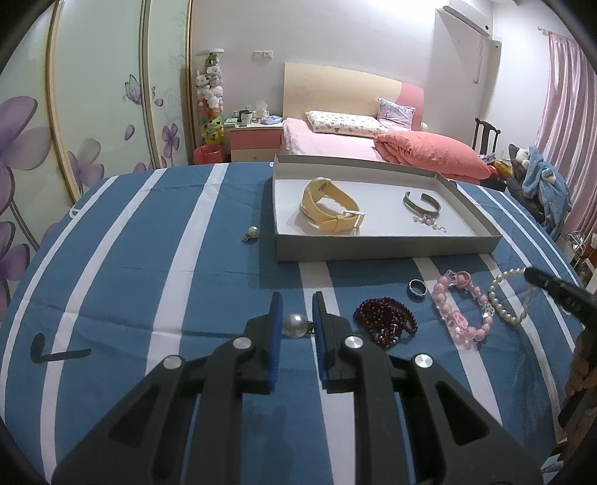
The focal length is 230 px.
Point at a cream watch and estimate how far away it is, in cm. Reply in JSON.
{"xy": [320, 187], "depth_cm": 28.3}
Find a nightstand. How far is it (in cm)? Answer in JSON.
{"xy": [256, 142], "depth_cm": 177.6}
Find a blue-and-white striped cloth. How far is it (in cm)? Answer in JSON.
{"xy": [152, 273], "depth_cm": 19.8}
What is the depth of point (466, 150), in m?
1.086
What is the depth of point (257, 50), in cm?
149.0
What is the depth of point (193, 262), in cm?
21.5
